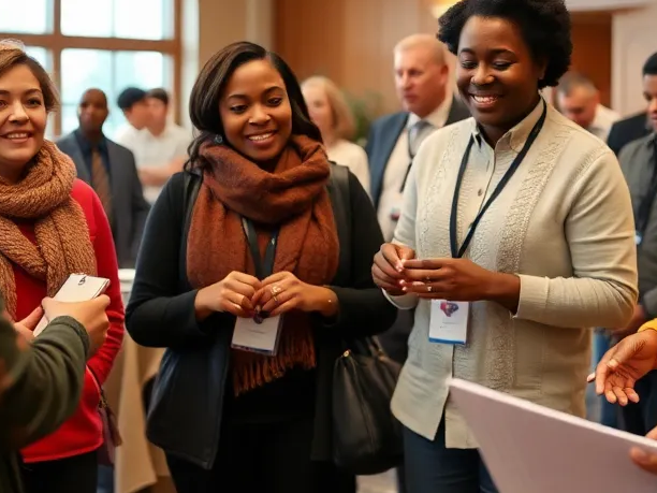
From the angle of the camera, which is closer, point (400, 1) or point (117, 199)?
point (117, 199)

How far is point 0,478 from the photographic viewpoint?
1634 millimetres

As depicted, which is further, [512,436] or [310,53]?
[310,53]

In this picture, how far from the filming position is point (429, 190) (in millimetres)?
2803

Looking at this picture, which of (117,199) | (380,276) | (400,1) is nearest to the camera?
(380,276)

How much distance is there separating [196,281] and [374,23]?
28.2 ft

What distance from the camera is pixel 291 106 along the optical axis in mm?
2928

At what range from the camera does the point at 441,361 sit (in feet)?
8.79

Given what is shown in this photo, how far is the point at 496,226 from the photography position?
262 cm

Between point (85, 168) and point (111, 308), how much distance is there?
3330 millimetres

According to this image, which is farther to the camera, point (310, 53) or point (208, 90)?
point (310, 53)

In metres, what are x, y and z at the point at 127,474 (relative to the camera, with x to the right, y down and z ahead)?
(-0.66, 0.75, 4.24)

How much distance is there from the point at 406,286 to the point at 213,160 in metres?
0.60

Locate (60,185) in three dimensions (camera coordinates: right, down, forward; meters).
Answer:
(-0.58, -0.13, 2.80)

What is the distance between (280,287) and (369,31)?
8.75 meters

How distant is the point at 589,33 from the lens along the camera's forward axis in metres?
10.4

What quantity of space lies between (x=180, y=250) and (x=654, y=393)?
1803 millimetres

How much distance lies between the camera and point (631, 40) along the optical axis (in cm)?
920

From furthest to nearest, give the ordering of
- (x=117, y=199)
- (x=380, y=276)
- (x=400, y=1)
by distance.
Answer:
(x=400, y=1) > (x=117, y=199) > (x=380, y=276)

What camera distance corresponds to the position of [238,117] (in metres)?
2.86

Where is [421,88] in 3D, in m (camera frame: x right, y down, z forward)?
(0.38, -0.65, 5.10)

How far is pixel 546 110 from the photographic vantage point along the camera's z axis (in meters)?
2.73

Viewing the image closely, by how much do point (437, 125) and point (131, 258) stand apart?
181cm
